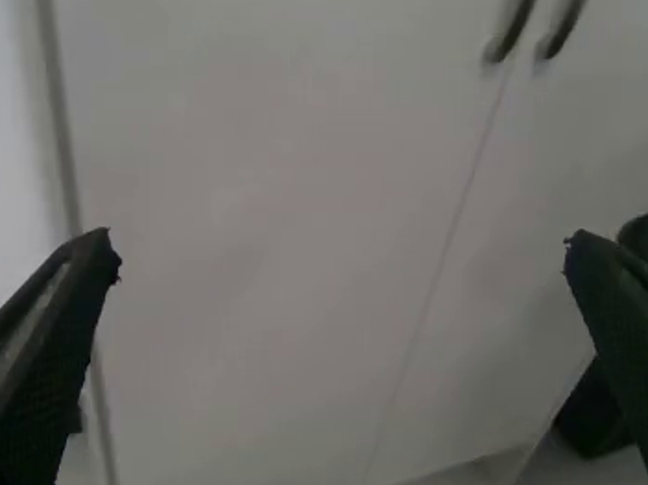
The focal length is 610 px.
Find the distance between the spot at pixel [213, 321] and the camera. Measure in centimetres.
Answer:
approximately 31.0 centimetres
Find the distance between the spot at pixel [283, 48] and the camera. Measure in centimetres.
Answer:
approximately 24.3 centimetres
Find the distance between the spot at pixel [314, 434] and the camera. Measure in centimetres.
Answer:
approximately 42.1 centimetres
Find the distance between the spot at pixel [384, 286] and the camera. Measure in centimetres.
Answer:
approximately 35.7 centimetres
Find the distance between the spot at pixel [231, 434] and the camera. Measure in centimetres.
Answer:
approximately 37.5 centimetres
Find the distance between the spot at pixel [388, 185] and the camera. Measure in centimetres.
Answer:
approximately 31.0 centimetres
